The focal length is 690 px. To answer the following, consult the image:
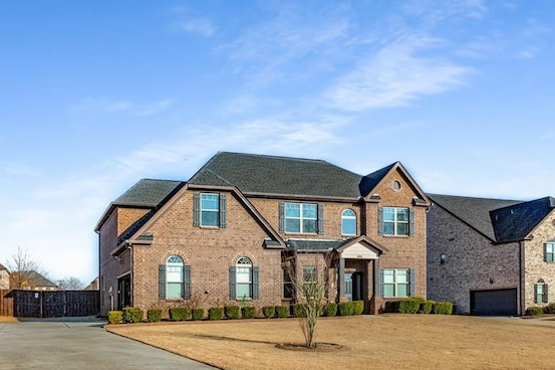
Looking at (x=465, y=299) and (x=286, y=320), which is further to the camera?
(x=465, y=299)

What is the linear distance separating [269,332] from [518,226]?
1022 inches

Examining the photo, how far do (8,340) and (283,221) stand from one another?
18.2m

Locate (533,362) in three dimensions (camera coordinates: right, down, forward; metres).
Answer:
(7.05, 4.88, 18.86)

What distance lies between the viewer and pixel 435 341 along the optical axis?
2422cm

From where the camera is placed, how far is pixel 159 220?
112ft

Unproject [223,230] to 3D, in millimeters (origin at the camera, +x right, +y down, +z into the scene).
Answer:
(-2762, 2330, 35222)

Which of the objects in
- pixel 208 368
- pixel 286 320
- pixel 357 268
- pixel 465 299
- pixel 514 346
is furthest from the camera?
pixel 465 299

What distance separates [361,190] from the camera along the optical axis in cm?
4090

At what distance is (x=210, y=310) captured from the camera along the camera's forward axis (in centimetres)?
3307

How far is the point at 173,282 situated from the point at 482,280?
2350 centimetres

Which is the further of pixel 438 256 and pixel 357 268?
pixel 438 256

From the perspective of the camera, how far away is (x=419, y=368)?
17241 millimetres

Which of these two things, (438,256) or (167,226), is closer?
(167,226)

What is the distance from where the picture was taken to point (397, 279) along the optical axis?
40.3m

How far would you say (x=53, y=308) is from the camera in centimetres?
4601

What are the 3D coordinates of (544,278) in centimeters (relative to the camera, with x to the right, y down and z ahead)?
(1767, 615, 4529)

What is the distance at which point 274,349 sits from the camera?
20897 millimetres

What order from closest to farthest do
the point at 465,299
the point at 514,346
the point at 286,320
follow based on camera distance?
the point at 514,346 → the point at 286,320 → the point at 465,299

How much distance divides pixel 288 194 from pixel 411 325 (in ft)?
36.4

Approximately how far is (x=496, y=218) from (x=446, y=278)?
18.6ft

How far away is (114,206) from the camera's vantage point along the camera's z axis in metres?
39.3

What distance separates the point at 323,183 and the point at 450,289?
1517 cm
